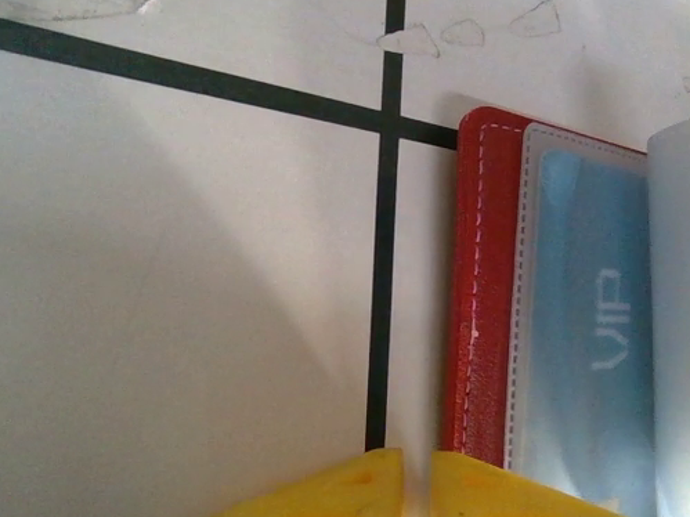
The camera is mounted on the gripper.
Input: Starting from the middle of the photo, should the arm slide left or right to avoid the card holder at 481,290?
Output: Left
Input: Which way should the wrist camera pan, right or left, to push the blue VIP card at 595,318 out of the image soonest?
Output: Left
